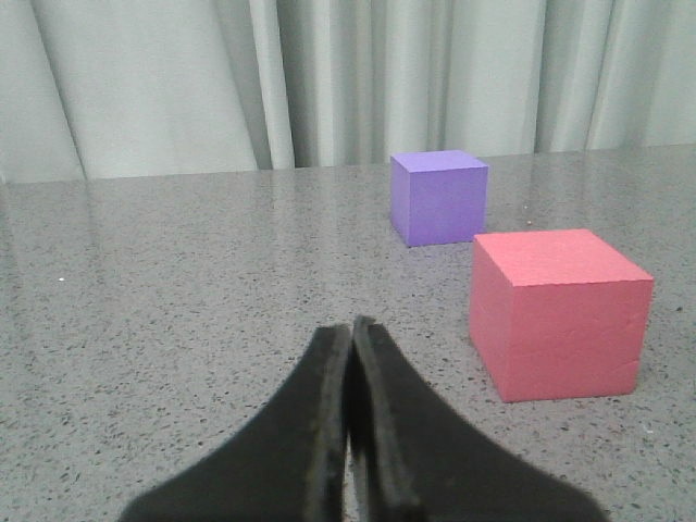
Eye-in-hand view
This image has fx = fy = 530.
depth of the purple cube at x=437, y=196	39.8 cm
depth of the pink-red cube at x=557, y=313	22.6 cm
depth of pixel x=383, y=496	6.7 cm
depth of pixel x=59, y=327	31.4 cm
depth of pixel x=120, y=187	58.7 cm
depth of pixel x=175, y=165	63.4 cm
